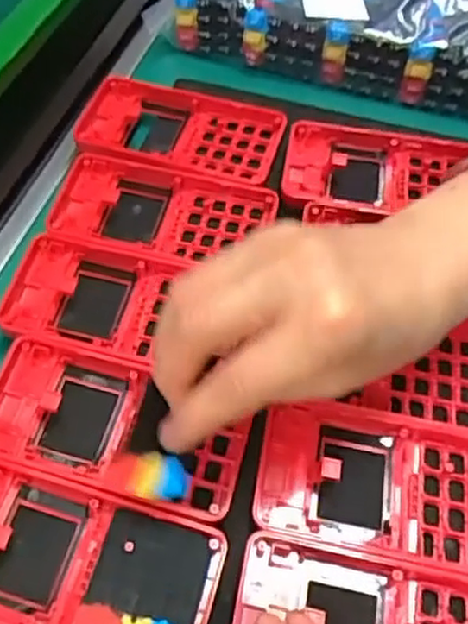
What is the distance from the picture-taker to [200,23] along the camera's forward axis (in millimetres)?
478

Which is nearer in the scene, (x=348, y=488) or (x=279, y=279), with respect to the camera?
(x=279, y=279)

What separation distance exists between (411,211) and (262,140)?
14.9 cm

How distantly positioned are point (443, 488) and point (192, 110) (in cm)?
27.0

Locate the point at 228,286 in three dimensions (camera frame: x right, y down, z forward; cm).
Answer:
(-0.2, -1.0, 26.1)

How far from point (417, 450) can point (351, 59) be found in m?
0.27

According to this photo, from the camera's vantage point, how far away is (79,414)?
1.112 ft

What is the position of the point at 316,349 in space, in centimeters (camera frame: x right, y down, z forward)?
(2.8, 1.3, 24.3)

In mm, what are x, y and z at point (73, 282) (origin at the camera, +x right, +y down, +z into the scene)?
(-83, -15, 354)

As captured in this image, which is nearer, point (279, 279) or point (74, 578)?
point (279, 279)

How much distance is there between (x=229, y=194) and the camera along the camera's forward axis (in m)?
0.40

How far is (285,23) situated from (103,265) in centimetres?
21.3

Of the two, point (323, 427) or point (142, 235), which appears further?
point (142, 235)

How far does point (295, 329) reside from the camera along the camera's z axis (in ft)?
0.80

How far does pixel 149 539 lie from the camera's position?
306 mm

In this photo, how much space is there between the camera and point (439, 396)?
13.75 inches

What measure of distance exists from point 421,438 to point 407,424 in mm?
11

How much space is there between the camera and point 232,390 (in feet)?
0.84

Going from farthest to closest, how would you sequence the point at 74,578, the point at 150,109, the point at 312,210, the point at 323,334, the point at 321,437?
the point at 150,109, the point at 312,210, the point at 321,437, the point at 74,578, the point at 323,334

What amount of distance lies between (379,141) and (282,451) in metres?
0.21

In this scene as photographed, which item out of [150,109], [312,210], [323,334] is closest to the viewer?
[323,334]

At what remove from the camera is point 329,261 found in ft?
0.83

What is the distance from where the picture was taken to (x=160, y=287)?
37.2 centimetres
